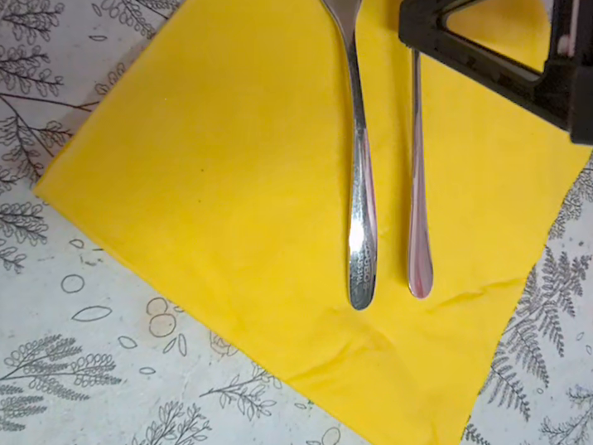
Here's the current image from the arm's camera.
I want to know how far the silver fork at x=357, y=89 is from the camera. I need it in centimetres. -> 20.9 centimetres
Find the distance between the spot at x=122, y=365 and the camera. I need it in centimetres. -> 19.5 centimetres
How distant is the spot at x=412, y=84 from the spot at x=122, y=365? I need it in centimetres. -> 14.6 centimetres
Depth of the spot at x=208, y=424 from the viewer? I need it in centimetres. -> 21.2 centimetres
